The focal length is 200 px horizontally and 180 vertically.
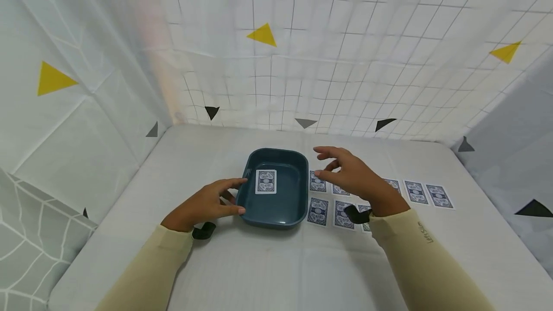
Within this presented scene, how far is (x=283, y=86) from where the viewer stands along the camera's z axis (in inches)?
23.77

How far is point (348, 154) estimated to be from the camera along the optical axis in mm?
404

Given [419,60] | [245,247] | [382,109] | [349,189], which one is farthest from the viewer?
[382,109]

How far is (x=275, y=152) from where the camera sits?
675 mm

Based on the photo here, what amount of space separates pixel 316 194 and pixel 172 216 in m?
0.36

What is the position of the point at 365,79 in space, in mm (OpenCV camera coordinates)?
(265, -239, 573)

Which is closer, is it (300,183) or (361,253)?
(361,253)

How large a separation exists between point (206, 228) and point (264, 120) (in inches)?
17.08

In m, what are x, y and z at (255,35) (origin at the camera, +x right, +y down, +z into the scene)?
(-0.035, -0.319, 0.487)

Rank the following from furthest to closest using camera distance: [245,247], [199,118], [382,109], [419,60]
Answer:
[199,118] > [382,109] > [419,60] > [245,247]

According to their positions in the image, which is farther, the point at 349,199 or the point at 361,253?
the point at 349,199

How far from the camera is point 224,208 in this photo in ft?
1.40

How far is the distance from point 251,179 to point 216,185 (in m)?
0.14

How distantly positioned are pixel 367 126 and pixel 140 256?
28.84 inches

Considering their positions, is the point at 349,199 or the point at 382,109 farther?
the point at 382,109

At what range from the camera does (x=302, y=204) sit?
20.59 inches

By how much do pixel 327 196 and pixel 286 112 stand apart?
329 mm

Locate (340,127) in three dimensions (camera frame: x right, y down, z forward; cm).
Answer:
(24.7, -11.3, 72.3)

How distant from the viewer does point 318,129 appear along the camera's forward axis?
29.06 inches

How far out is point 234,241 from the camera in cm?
46.2

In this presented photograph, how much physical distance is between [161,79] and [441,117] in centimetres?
88.2

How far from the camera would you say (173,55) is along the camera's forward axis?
0.55 m

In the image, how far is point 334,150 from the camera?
0.43 metres
